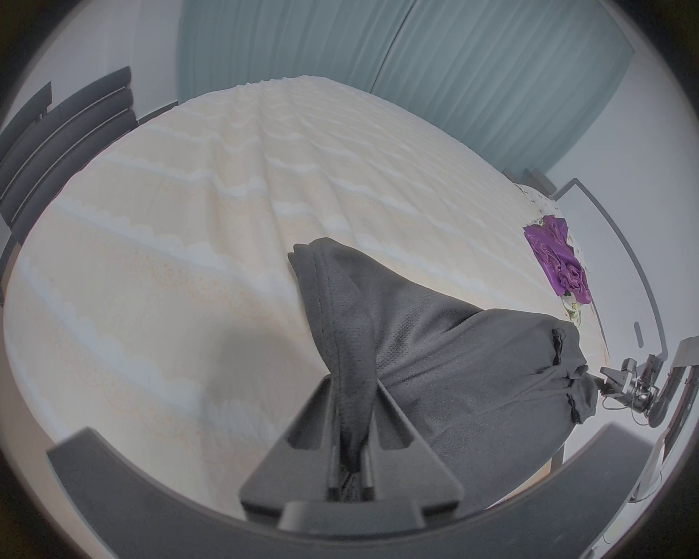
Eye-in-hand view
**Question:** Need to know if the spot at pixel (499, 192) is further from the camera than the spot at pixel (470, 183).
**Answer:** Yep

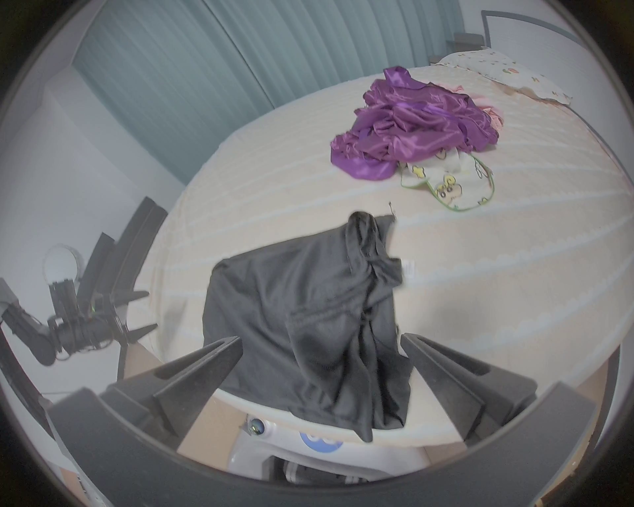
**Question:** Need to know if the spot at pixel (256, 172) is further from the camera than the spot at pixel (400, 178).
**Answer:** Yep

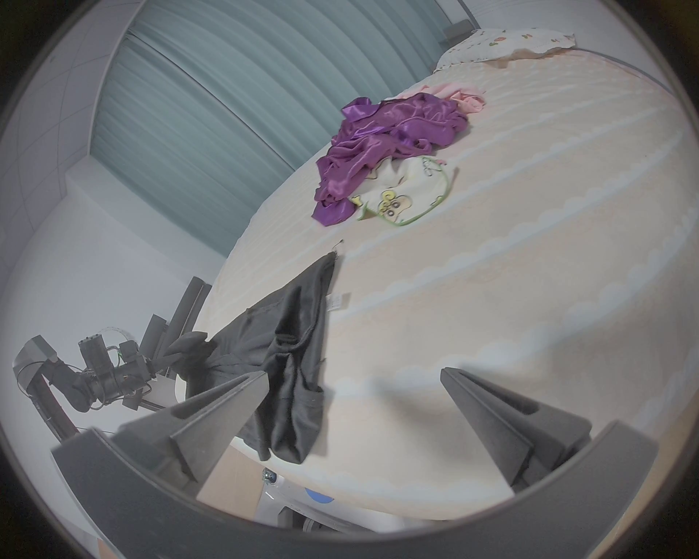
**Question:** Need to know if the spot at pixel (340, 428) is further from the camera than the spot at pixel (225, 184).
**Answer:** Nope

